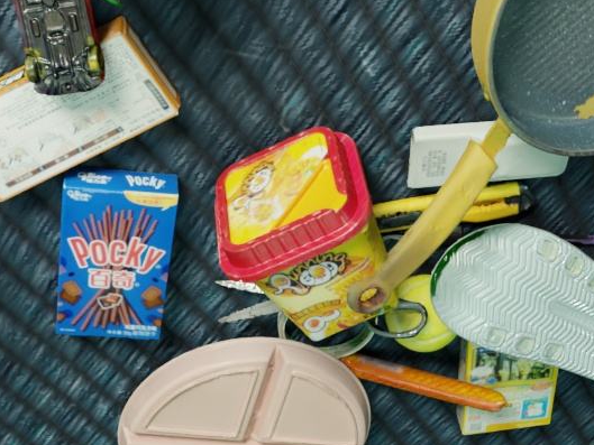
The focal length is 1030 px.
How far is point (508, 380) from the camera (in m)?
0.931
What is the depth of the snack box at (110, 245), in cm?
80.6
